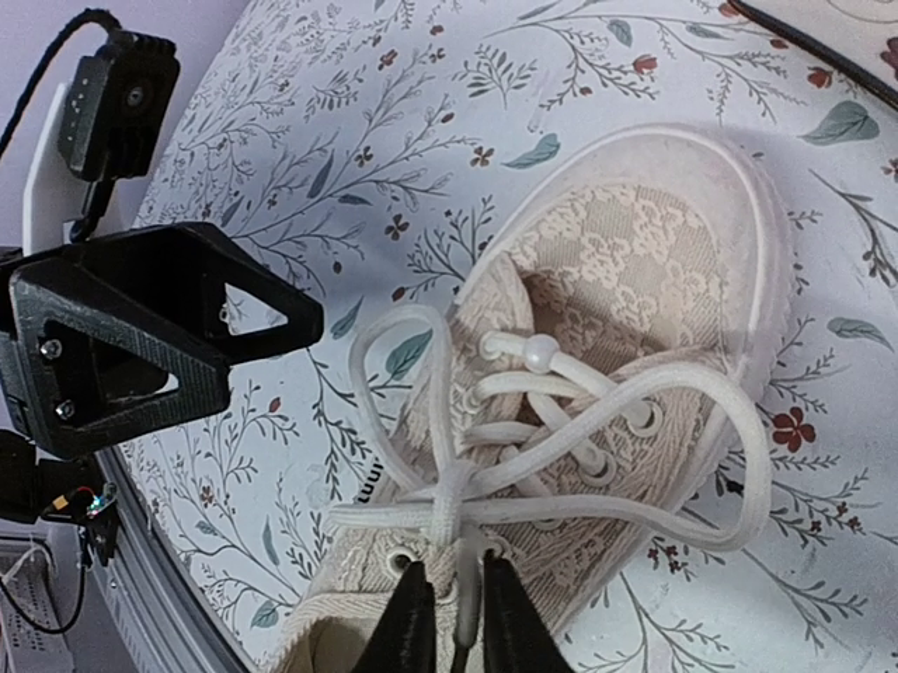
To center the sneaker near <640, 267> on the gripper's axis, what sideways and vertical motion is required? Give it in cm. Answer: Go 5.0 centimetres to the right and 5.2 centimetres up.
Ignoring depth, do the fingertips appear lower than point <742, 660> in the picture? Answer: No.
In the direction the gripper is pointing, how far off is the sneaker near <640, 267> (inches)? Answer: It's 2.2 inches.
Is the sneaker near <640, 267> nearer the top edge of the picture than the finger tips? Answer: Yes.
